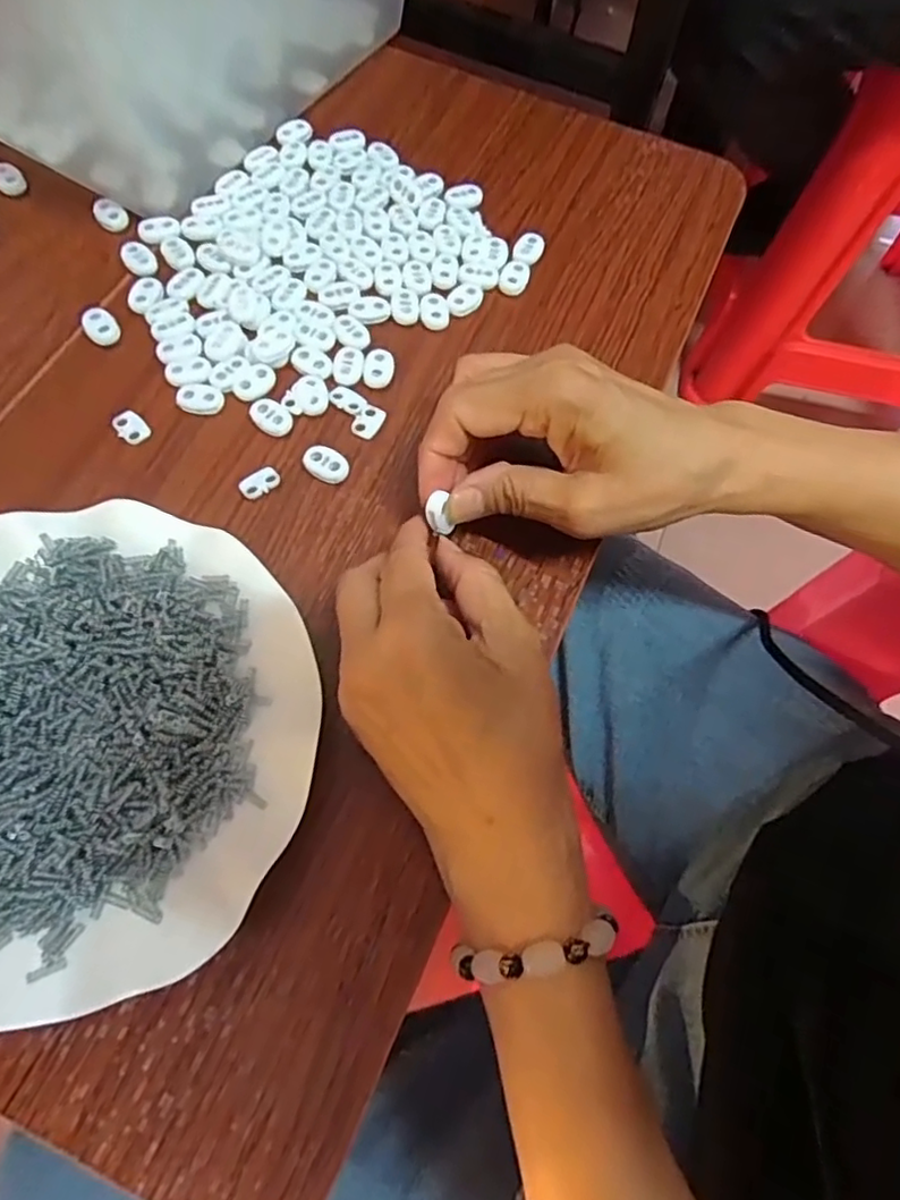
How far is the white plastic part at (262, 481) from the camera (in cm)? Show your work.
Endpoints: (240, 494), (278, 473)
True size ≈ 2.0 cm
Size in pixels = √((278 − 240)² + (494 − 473)²) = 43 px
Focal length ≈ 680 px
Distance from the camera = focal length × true size ÷ size in pixels = 680 × 2.0 ÷ 43 = 31.6 cm
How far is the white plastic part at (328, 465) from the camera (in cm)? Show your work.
Endpoints: (304, 453), (347, 477)
True size ≈ 2.4 cm
Size in pixels = √((347 − 304)² + (477 − 453)²) = 49 px
Distance from the camera = focal length × true size ÷ size in pixels = 680 × 2.4 ÷ 49 = 33.3 cm
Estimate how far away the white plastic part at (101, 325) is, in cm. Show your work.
Endpoints: (81, 327), (120, 327)
True size ≈ 2.0 cm
Size in pixels = 120 − 81 = 39 px
Distance from the camera = focal length × true size ÷ size in pixels = 680 × 2.0 ÷ 39 = 34.9 cm
